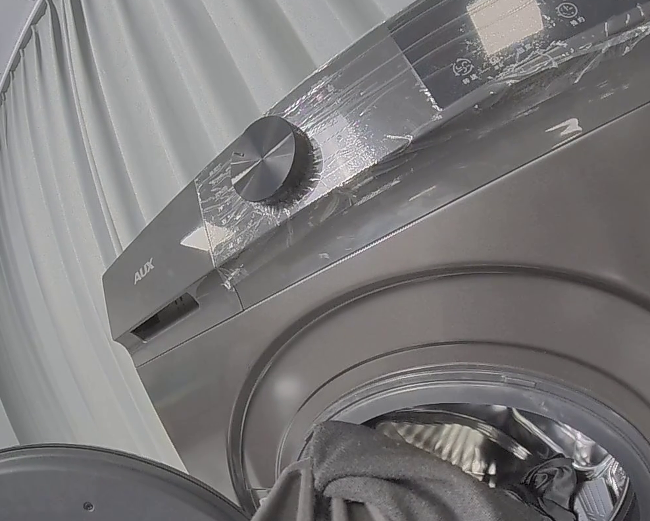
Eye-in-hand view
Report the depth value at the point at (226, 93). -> Approximately 90.5cm
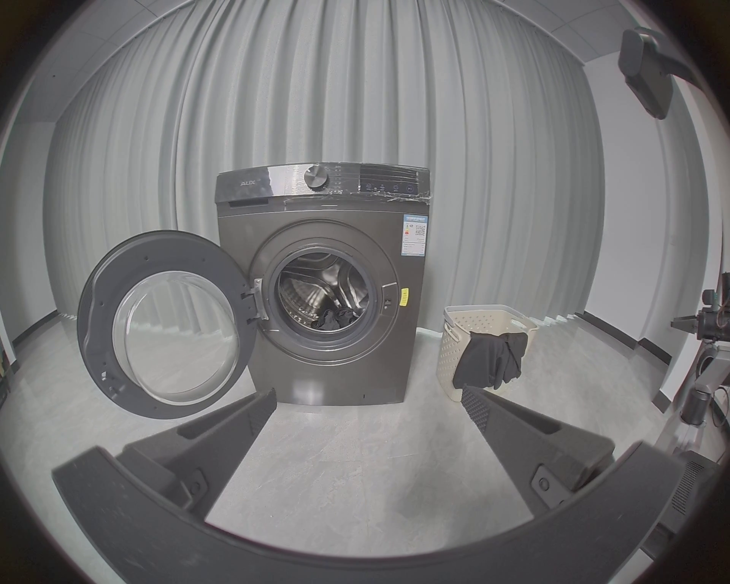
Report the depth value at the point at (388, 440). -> Approximately 59.4cm
